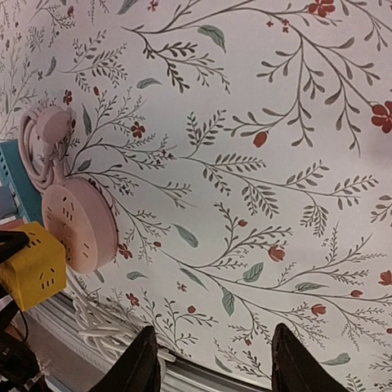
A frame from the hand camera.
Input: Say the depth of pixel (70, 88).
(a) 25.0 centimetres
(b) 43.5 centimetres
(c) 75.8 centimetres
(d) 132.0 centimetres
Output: a
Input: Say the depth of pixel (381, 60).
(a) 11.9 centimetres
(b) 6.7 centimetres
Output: a
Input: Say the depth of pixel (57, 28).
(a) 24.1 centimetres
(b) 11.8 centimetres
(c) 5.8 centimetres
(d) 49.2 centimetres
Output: a
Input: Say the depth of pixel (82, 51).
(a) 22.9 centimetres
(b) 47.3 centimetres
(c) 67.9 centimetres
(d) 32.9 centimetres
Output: a
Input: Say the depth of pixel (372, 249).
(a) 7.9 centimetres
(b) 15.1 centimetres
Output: b
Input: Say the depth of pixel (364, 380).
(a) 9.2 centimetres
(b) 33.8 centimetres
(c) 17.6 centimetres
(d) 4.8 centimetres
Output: c
